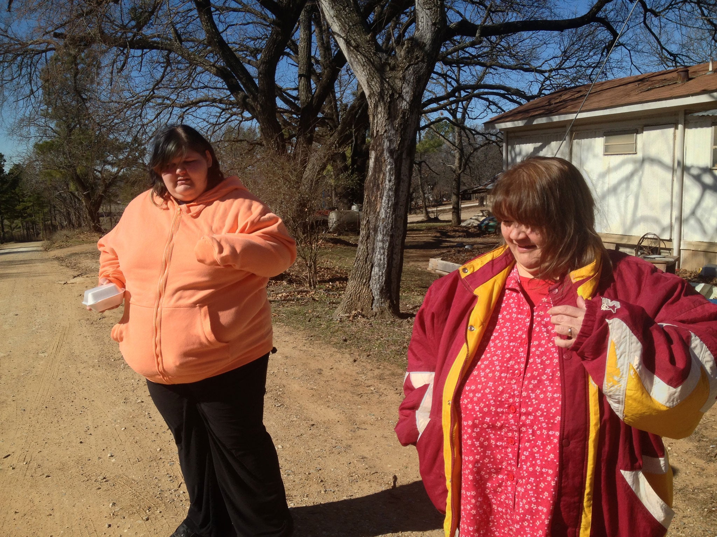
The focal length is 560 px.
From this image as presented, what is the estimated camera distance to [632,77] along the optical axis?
12.8 m

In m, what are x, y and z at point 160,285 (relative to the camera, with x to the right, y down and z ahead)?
(-0.81, 0.07, 2.28)

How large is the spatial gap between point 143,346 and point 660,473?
1.89 meters

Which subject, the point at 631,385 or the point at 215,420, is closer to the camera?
the point at 631,385

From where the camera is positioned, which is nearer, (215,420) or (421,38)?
(215,420)

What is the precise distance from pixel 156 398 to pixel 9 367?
13.5 feet

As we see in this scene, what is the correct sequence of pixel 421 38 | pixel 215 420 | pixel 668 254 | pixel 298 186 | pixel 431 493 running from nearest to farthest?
1. pixel 431 493
2. pixel 215 420
3. pixel 421 38
4. pixel 298 186
5. pixel 668 254

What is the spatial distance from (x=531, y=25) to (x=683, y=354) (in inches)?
427

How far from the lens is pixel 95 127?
1189cm

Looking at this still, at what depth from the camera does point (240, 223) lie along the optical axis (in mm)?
2305

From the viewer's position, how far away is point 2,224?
47250mm

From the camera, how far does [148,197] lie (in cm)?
250

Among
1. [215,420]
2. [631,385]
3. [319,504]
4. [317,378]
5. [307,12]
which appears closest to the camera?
[631,385]

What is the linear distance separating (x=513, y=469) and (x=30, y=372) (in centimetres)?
536

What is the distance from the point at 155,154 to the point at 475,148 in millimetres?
19748

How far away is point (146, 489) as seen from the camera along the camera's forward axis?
3301 mm

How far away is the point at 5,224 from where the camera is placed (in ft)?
184

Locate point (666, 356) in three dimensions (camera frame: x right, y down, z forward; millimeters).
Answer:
(738, 211, 1337)

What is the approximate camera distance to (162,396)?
245cm

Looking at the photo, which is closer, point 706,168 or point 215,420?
point 215,420

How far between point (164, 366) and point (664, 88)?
11117 mm

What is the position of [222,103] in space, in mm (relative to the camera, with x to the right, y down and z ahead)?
(-3794, -4614, 15570)

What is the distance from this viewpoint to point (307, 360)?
5.60 m
